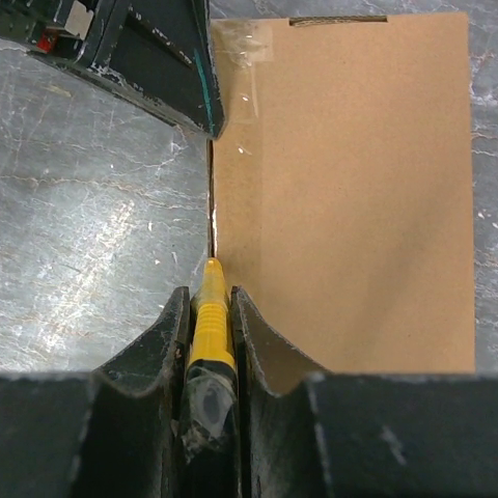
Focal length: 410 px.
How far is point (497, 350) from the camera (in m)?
0.233
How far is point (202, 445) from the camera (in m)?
0.078
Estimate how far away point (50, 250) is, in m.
0.240
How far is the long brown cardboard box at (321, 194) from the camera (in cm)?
20.9
